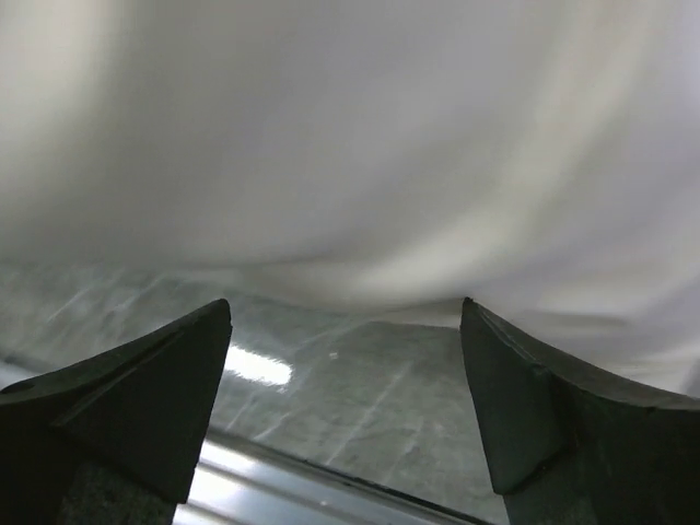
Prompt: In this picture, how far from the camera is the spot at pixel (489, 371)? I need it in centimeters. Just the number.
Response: 12.0

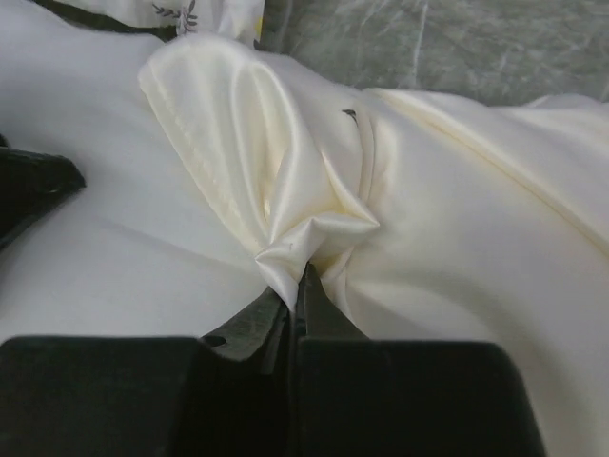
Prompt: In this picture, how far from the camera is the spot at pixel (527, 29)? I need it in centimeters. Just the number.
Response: 27.4

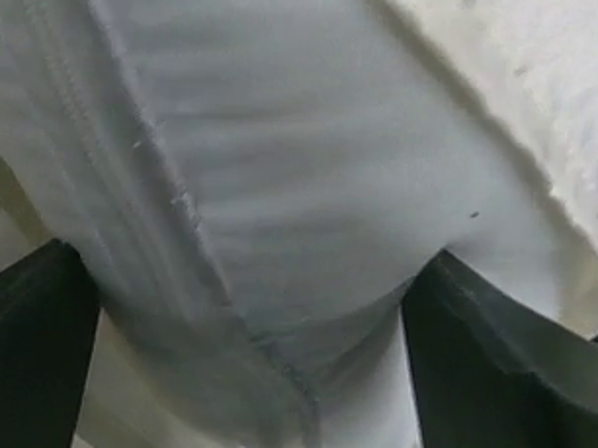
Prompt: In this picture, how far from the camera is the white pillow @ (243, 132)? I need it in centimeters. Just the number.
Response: 11.0

